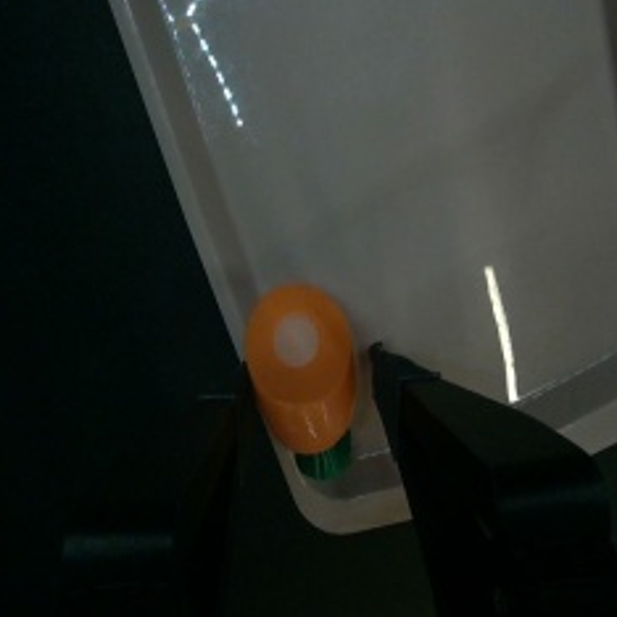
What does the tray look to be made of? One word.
Plastic
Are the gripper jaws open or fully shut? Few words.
Open, not fully shut
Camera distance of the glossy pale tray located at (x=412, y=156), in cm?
Somewhere near 13.5 cm.
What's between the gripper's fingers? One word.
Carrot
